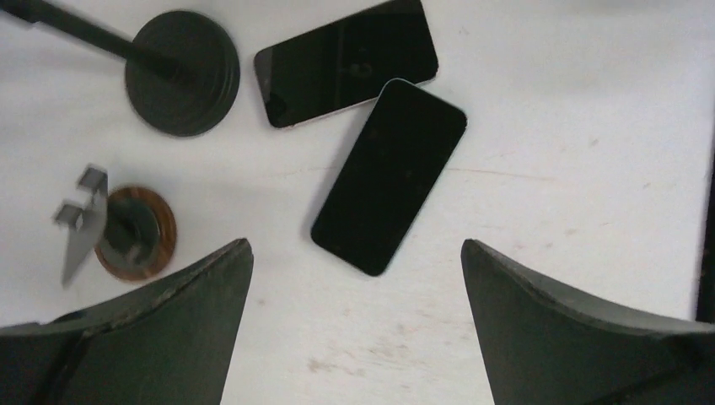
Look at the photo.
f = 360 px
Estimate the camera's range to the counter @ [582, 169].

0.260 m.

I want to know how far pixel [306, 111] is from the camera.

0.298 m.

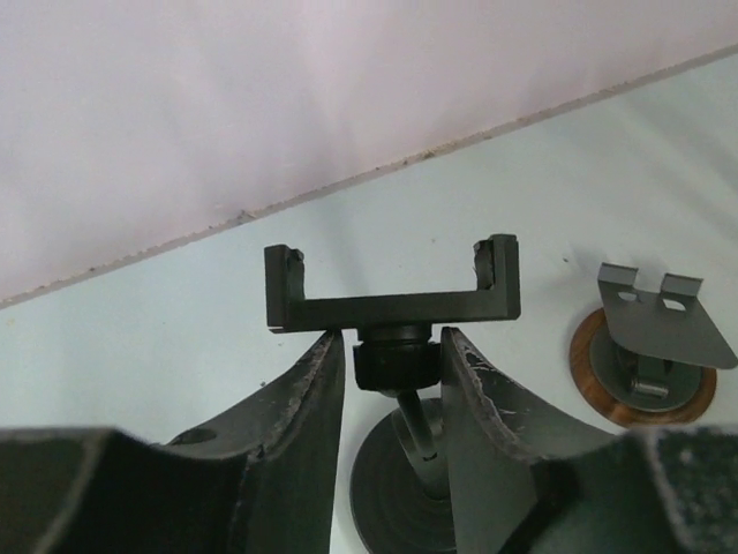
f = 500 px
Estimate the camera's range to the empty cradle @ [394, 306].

0.138 m.

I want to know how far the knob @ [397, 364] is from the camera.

0.139 m.

